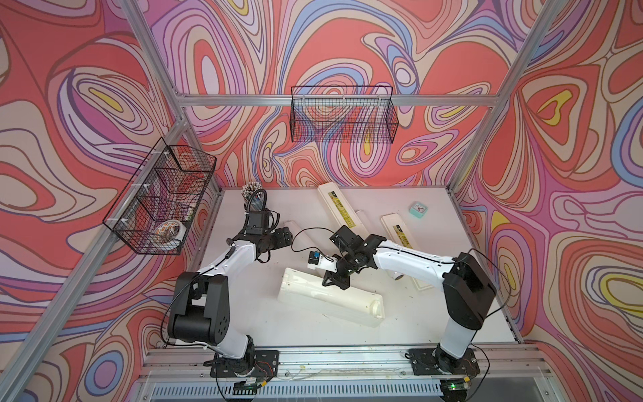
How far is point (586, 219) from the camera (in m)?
0.623
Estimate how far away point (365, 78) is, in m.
0.880
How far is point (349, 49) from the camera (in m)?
0.813
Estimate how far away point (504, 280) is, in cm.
91.4
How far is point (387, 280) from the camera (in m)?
0.932
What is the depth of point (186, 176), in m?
1.004
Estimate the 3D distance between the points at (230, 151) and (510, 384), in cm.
129.7
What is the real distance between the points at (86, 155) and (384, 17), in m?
0.894
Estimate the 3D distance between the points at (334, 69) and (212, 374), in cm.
105.5
